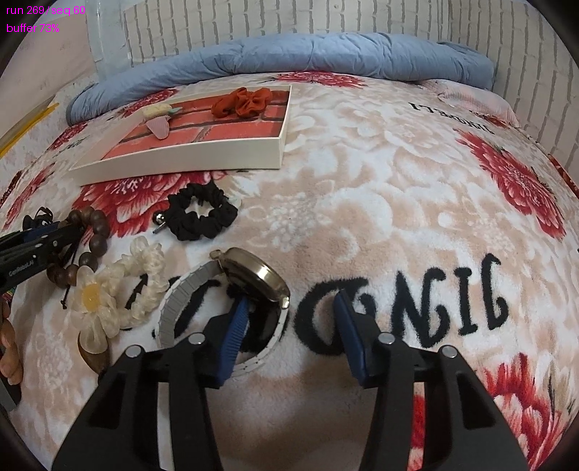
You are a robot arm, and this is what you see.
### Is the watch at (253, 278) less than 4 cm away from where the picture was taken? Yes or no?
No.

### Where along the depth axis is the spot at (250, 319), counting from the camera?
Around 11.6 cm.

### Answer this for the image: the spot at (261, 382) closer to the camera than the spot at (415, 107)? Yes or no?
Yes.

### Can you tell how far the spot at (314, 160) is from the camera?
Around 21.3 cm.

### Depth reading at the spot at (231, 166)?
Around 21.0 cm.

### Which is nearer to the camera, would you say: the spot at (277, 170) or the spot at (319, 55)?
The spot at (277, 170).

